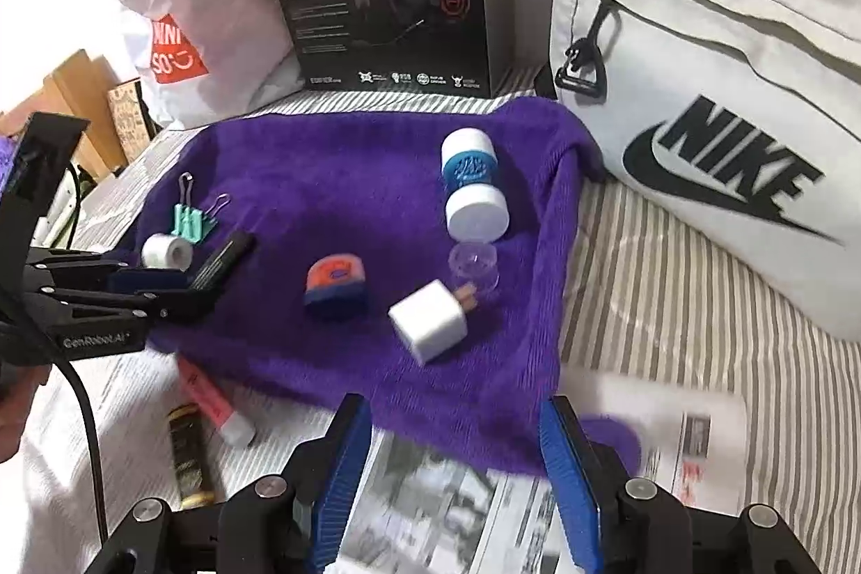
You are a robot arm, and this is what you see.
From the point of view of a person staring straight into this camera, is the dark tube located at column 191, row 457 toward their right or left?
Answer:
Right
To correct an aim that landed on the charger located at column 430, row 321 when the dark tube located at column 191, row 457 was the target, which way in the image should it move, left or right?
Answer:
Left
To make the charger located at column 430, row 321 bump the pink tube located at column 208, row 400 by a sideways shove, should the shove go leftward or rightward, as the camera sees it?
Answer:
Leftward
